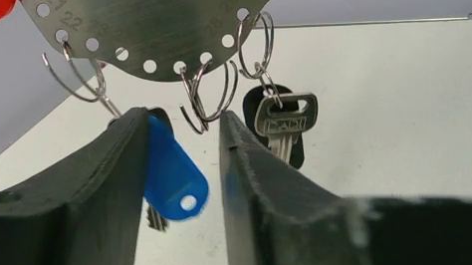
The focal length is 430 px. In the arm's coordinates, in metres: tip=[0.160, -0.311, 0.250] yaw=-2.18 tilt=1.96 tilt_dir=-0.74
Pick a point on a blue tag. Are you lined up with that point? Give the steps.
Blue tag: at (174, 184)
Spot straight below the gripper: (182, 117)
Error right in the picture ≈ -0.007 m
Error up in the picture ≈ -0.014 m
Picture right, in the arm's axes = (cos(yaw), sin(yaw)) = (cos(-2.18), sin(-2.18)) = (-0.572, -0.820)
Picture up, in the arm's axes = (-sin(yaw), cos(yaw)) = (0.820, -0.572)
Move = error right · picture right + error up · picture up = -0.007 · (-0.572, -0.820) + (-0.014) · (0.820, -0.572) = (-0.007, 0.014) m
Goal = tip + move = (0.160, -0.311) + (-0.007, 0.014) = (0.153, -0.297) m
Distance to move = √((-0.007)² + 0.014²) = 0.016 m
Lined up (within 0.02 m)? 0.016 < 0.02, so yes
